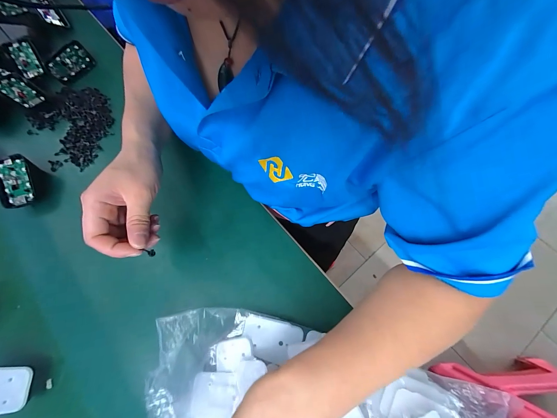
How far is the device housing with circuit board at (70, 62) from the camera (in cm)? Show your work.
Opposite edges: (54, 77), (87, 50)
Real size ≈ 7.2 cm
Apparent size = √((87 - 54)² + (77 - 50)²) = 43 px
Focal length ≈ 250 px
Distance = focal length · real size / apparent size = 250 · 7.2 / 43 = 41.9 cm
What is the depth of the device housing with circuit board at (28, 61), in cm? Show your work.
Opposite edges: (16, 40), (35, 78)
Real size ≈ 7.1 cm
Apparent size = √((35 - 16)² + (78 - 40)²) = 42 px
Distance = focal length · real size / apparent size = 250 · 7.1 / 42 = 42.3 cm
